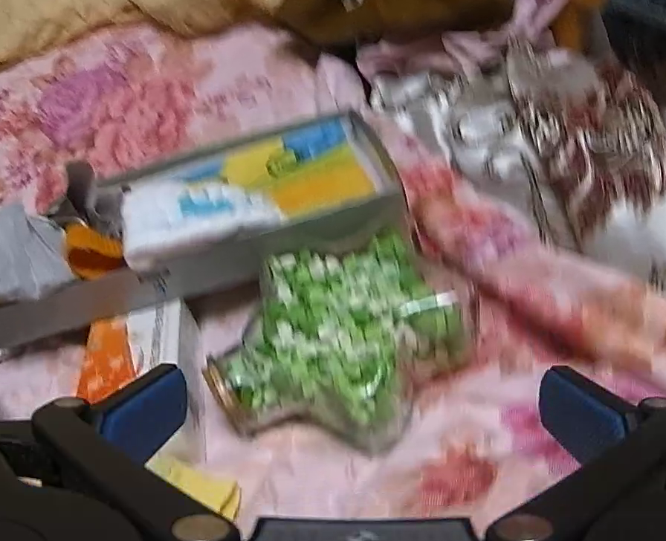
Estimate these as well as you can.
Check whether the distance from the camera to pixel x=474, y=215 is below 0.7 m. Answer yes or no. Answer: Yes
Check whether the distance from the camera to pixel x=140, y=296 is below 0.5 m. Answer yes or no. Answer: Yes
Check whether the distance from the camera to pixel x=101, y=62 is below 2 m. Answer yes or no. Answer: Yes
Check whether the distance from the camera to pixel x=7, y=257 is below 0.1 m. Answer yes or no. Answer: No
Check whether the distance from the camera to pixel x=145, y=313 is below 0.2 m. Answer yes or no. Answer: No
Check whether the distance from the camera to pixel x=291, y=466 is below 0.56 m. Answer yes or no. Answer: Yes
